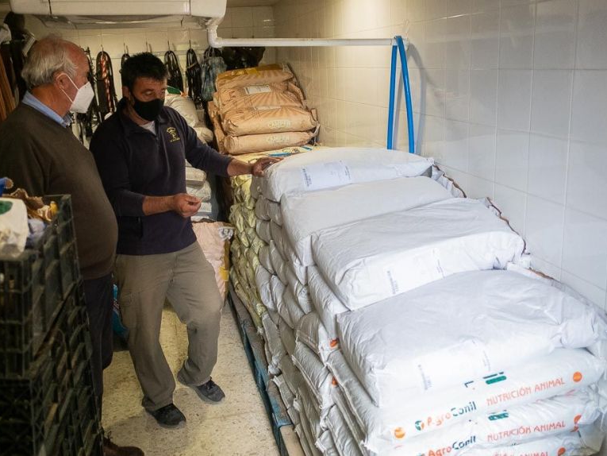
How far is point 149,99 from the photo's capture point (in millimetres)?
2504

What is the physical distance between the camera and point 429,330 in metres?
1.76

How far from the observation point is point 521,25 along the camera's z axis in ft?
6.70

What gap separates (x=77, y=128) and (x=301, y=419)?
162 inches

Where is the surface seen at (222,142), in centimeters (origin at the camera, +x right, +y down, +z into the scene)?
(-62, -65, 439)

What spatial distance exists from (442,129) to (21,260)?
6.58 feet

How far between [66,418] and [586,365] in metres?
1.52

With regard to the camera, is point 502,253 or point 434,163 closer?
point 502,253

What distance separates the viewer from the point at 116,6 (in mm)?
2237

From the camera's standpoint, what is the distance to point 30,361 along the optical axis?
1133mm

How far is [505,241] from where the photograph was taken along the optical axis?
82.8 inches

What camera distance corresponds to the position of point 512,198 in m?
2.21

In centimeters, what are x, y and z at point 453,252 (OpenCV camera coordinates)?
(52, 8, 206)

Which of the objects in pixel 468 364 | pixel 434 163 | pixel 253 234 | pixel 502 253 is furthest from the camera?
pixel 253 234

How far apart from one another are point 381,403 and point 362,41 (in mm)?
1710

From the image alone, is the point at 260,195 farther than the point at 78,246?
Yes

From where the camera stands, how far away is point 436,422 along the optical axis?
173cm

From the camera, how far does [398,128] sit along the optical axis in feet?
9.93

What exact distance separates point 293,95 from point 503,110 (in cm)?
262

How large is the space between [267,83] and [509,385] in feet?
11.3

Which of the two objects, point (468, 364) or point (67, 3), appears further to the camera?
point (67, 3)

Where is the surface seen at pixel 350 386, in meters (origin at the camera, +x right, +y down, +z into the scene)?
(0.15, 0.51, 1.86)

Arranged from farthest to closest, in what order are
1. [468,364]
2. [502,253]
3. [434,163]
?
1. [434,163]
2. [502,253]
3. [468,364]
